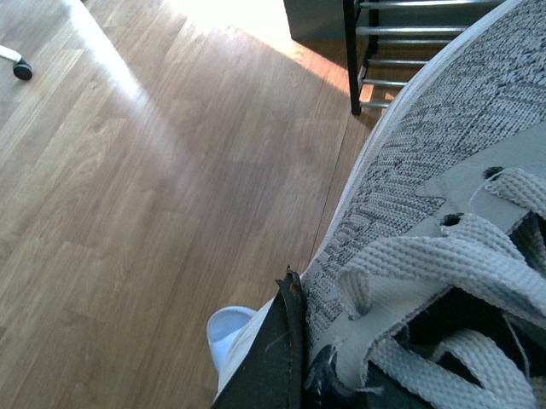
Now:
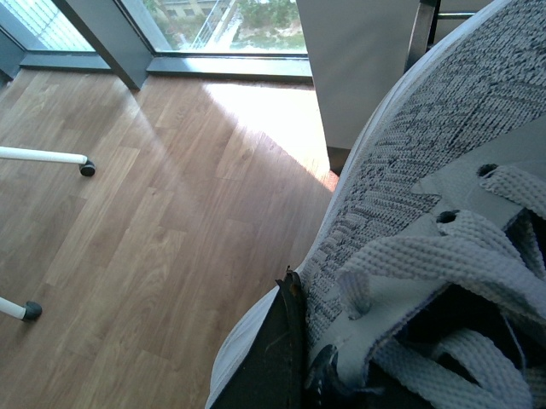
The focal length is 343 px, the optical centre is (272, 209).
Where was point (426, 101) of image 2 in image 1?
moved
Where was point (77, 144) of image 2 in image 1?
hidden
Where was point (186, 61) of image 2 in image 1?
hidden
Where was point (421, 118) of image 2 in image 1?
moved
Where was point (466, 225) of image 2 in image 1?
on the gripper
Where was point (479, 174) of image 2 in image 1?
on the gripper
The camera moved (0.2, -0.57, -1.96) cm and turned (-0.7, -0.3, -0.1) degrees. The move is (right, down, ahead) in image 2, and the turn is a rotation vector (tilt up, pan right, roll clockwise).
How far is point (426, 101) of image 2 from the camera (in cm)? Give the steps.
In image 1: it moved, so can't triangulate
Depth ≈ 9.8 cm
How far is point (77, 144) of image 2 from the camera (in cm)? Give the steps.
In image 1: hidden, so can't triangulate
Depth ≈ 125.0 cm
